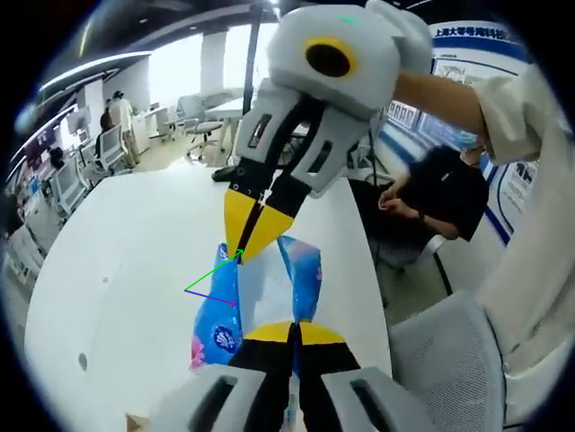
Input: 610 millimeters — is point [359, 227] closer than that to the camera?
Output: yes
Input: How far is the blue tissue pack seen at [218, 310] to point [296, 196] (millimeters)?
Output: 91 millimeters
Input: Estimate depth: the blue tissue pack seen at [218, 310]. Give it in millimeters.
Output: 113 millimeters
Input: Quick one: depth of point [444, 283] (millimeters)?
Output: 1252 millimeters
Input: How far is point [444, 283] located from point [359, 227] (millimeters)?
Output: 1465 millimeters
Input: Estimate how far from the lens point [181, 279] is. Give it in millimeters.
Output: 305 millimeters
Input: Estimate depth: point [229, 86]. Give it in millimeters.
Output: 2785 millimeters
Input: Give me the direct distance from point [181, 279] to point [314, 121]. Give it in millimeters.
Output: 341 millimeters
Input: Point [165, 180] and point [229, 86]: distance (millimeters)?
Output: 3715 millimeters
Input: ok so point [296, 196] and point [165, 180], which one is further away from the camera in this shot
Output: point [165, 180]
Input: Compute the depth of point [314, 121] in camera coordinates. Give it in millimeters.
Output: 112 millimeters
